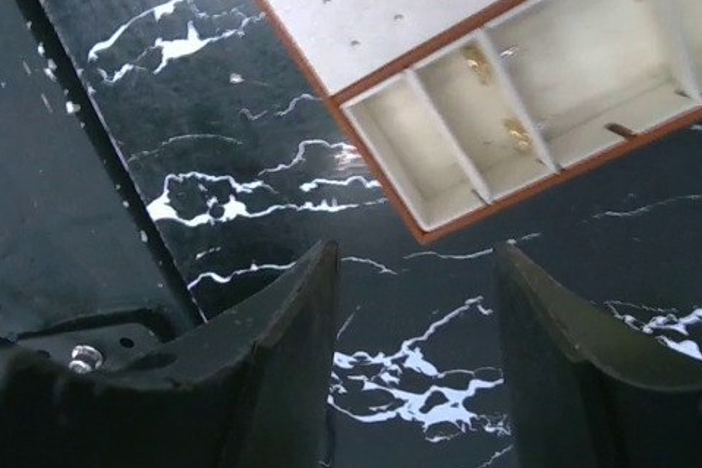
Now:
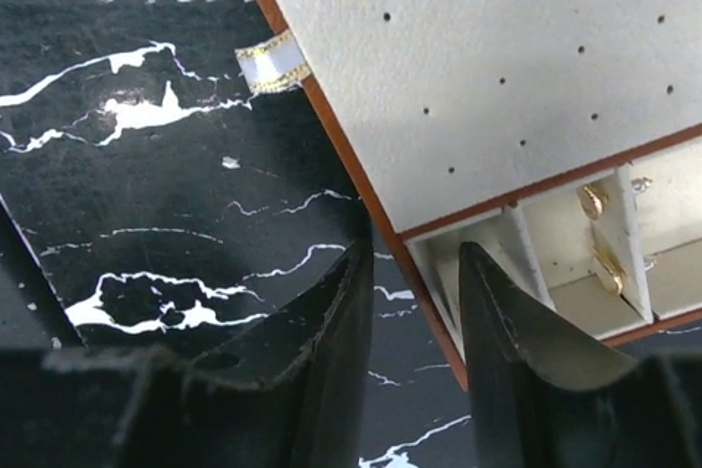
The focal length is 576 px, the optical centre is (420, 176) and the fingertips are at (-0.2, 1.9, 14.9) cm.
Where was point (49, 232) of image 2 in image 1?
[131, 142]
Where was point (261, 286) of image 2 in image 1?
[273, 180]
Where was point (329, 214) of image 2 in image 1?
[308, 114]
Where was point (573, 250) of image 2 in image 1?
[493, 127]
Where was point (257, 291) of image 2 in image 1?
[271, 184]
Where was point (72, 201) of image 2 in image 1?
[142, 117]
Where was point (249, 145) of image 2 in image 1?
[246, 63]
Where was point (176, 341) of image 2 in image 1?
[222, 232]
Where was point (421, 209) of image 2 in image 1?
[344, 75]
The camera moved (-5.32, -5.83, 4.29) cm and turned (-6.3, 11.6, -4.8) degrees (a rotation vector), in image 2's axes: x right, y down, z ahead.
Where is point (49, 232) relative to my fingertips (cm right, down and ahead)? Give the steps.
Same point in image 1: (131, 142)
Lens distortion: small
Without the rotation = (131, 142) rotated by (6.3, -11.6, 4.8) degrees = (-33, 35)
Disparity in y = 35 - 232 = -197 px
Pixels from centre = 35 - 176 = -141 px
Depth = (focal length * move down - pixels from centre * move ahead) / disparity = (576 * (-5.83) - (-141) * 4.29) / (-197) = (-3358.08 - (-604.89)) / (-197) = -2753.19 / (-197) = 14.0 cm
Right of the camera = (x - centre x) * depth / focal length = (49 - 420) * 14.0 / 576 = -9.0 cm
Down from the camera = (y - centre y) * depth / focal length = (232 - 176) * 14.0 / 576 = 1.4 cm
Offset = (right, down, depth) - fingertips = (-9.0, 1.4, 14.0) - (-0.2, 1.9, 14.9) = (-8.8, -0.5, -0.9) cm
If I closed now, would that point be between the fingertips? no
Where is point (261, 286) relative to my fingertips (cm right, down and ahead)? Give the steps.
Same point in image 1: (273, 180)
Lens distortion: small
Without the rotation = (273, 180) rotated by (6.3, -11.6, 4.8) degrees = (142, 96)
Disparity in y = 96 - 286 = -190 px
Pixels from centre = 96 - 176 = -80 px
Depth = (focal length * move down - pixels from centre * move ahead) / disparity = (576 * (-5.83) - (-80) * 4.29) / (-190) = (-3358.08 - (-343.2)) / (-190) = -3014.88 / (-190) = 15.9 cm
Right of the camera = (x - centre x) * depth / focal length = (261 - 420) * 15.9 / 576 = -4.4 cm
Down from the camera = (y - centre y) * depth / focal length = (286 - 176) * 15.9 / 576 = 3.0 cm
Offset = (right, down, depth) - fingertips = (-4.4, 3.0, 15.9) - (-0.2, 1.9, 14.9) = (-4.2, 1.1, 1.0) cm
If I closed now, would that point be between the fingertips? maybe
